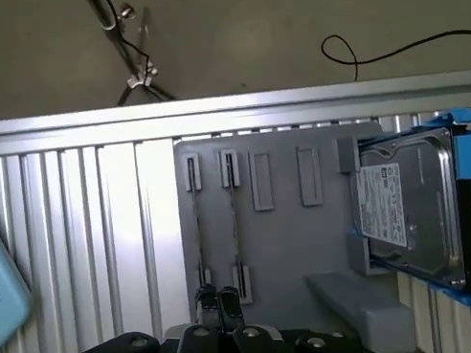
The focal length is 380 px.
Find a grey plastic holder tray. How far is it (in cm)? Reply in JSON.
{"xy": [291, 191], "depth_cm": 36.4}
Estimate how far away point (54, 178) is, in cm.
38.1
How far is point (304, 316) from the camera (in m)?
0.361
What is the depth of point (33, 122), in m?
0.379
